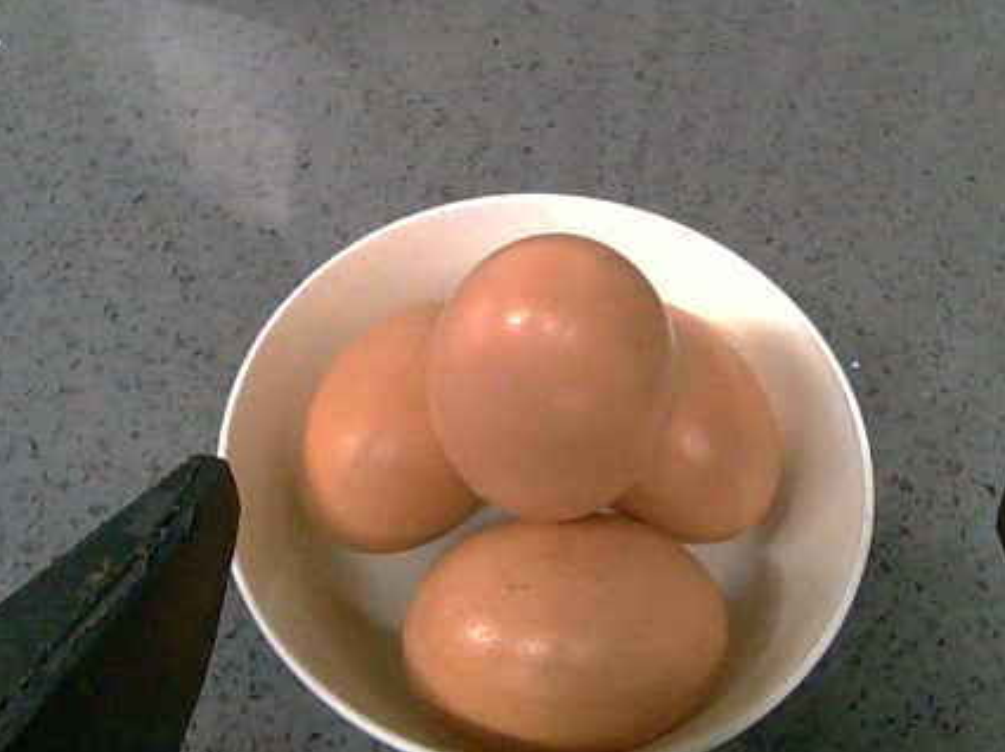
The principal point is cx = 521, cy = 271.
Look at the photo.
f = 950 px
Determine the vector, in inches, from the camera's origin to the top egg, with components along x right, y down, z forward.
(0.2, 0.5, 5.5)

